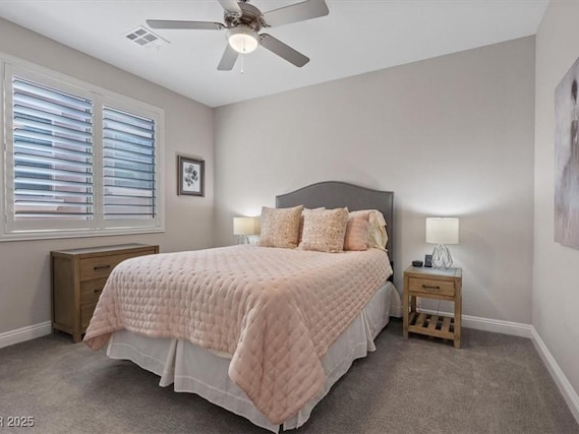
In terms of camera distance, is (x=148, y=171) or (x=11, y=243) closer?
(x=11, y=243)

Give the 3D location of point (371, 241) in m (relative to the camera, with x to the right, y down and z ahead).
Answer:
(0.84, 0.25, 3.04)

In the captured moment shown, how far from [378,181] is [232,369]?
2.62 meters

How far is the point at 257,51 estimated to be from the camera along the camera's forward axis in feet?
10.0

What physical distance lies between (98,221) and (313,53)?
2860 millimetres

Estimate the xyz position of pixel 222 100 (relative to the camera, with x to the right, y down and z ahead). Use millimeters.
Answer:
(-967, -1704, 4460)

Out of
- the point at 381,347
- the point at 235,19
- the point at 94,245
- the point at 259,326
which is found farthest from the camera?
the point at 94,245

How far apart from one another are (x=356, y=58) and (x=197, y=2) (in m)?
1.60

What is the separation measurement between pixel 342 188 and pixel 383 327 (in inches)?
61.8

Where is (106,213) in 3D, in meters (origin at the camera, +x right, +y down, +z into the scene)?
(-1.99, -0.03, 3.41)

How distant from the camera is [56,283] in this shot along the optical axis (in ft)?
9.60

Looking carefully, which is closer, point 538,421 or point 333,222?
point 538,421

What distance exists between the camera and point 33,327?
2839 millimetres

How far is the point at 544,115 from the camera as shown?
2.33 meters

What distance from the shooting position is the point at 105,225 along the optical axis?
11.1ft

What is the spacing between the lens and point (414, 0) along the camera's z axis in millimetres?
2255

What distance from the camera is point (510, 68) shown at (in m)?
2.74

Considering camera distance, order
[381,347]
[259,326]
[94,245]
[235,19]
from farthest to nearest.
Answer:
[94,245]
[381,347]
[235,19]
[259,326]

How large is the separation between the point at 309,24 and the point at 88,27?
1.95 metres

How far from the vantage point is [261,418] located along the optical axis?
4.96ft

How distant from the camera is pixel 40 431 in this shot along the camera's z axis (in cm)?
162

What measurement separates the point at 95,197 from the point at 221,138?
6.61ft

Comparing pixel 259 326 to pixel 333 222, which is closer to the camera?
pixel 259 326
